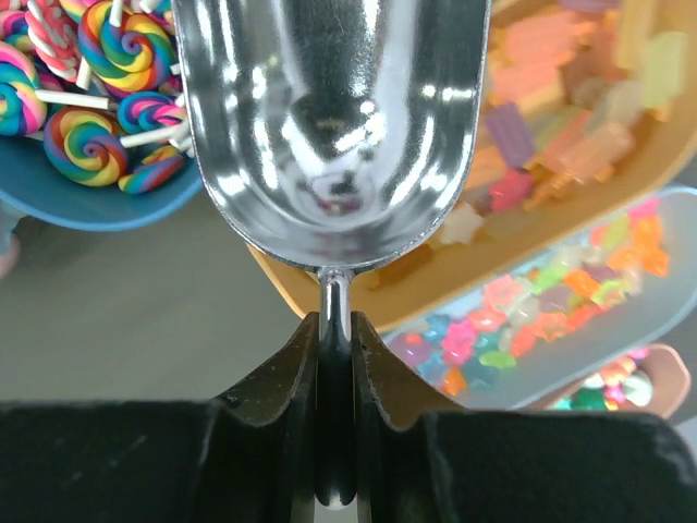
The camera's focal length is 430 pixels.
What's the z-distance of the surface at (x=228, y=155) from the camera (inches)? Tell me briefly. The surface at (x=228, y=155) sits 4.2 in from the camera.
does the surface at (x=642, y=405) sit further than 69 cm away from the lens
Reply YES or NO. NO
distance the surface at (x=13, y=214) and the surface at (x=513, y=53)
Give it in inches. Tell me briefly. Straight-line distance, the surface at (x=13, y=214) to the surface at (x=513, y=53): 7.8 in.
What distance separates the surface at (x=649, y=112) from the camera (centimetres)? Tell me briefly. Relative to the camera, the surface at (x=649, y=112) sits at a depth of 18.1 cm.
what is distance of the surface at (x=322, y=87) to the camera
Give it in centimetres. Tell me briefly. Looking through the camera, the surface at (x=322, y=87) is about 10.4 cm away.
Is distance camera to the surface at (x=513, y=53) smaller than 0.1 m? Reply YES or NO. NO
